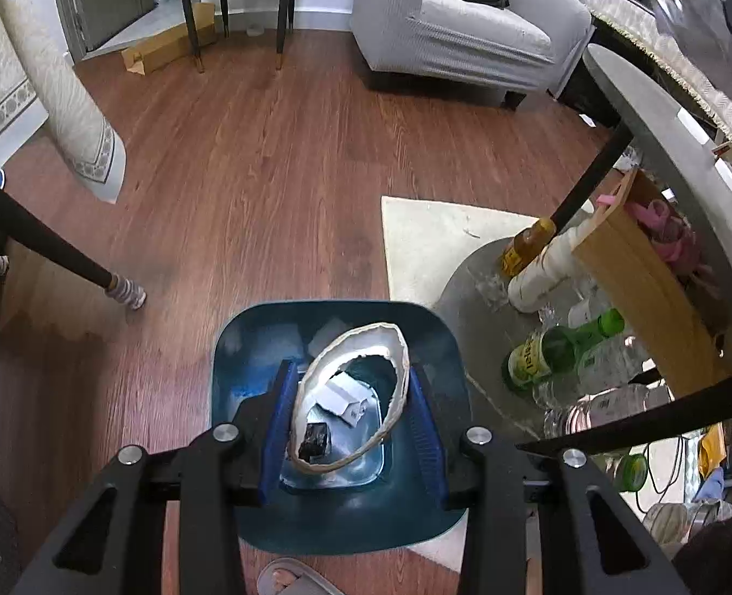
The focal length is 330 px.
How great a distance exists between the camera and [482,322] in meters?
0.487

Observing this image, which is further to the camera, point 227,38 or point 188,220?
point 227,38

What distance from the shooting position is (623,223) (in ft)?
0.738

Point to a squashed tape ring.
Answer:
[351, 399]

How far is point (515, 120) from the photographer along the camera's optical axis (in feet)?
3.342

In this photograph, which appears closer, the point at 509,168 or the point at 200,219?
the point at 200,219

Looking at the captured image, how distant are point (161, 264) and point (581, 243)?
0.697m

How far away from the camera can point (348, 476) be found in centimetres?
47.7

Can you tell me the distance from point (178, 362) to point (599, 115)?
6.620ft

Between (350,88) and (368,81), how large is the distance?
93mm

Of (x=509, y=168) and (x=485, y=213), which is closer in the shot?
(x=485, y=213)

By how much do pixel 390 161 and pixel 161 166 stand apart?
23.29 inches

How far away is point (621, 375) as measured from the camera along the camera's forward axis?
300 millimetres

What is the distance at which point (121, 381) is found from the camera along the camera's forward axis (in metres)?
0.474

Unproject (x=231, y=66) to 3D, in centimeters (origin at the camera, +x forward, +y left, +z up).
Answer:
(92.7, 48.3, 84.1)

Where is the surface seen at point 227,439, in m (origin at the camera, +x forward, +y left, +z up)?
(0.073, 0.034, -0.036)

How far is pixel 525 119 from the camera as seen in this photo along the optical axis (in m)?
1.041

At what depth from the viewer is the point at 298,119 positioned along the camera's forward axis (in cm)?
81.9

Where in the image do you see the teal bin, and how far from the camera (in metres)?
[245, 345], 0.323 metres
